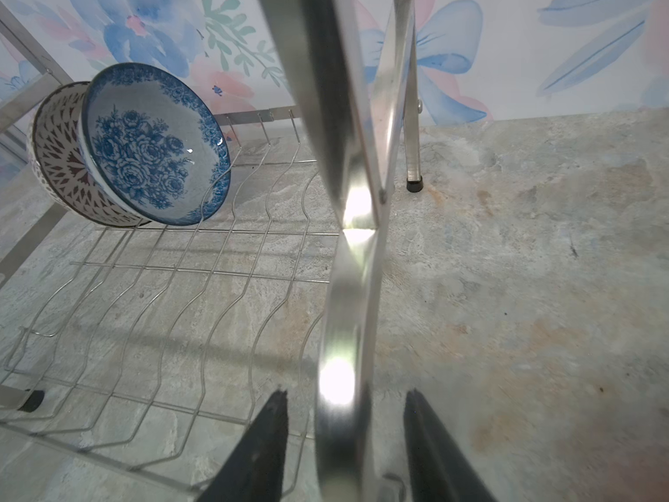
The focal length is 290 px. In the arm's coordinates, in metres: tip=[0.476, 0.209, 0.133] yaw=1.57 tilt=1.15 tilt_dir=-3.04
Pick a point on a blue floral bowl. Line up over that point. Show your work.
Blue floral bowl: pixel (153, 146)
Spot straight below the gripper: (351, 408)
Error right in the picture ≈ -0.177 m
Error up in the picture ≈ 0.198 m
Picture right, in the arm's axes = (cos(yaw), sin(yaw)) = (cos(1.57), sin(1.57)) = (0.001, 1.000)
Picture up, in the arm's axes = (-sin(yaw), cos(yaw)) = (-1.000, 0.001)
Move = error right * picture right + error up * picture up = -0.177 * (0.001, 1.000) + 0.198 * (-1.000, 0.001) = (-0.198, -0.177) m
New position = tip + move = (0.476, 0.209) + (-0.198, -0.177) = (0.278, 0.032) m
Distance to move = sqrt((-0.198)^2 + (-0.177)^2) = 0.266 m
Lined up to begin with (within 0.02 m)? 0.266 >= 0.02, so no
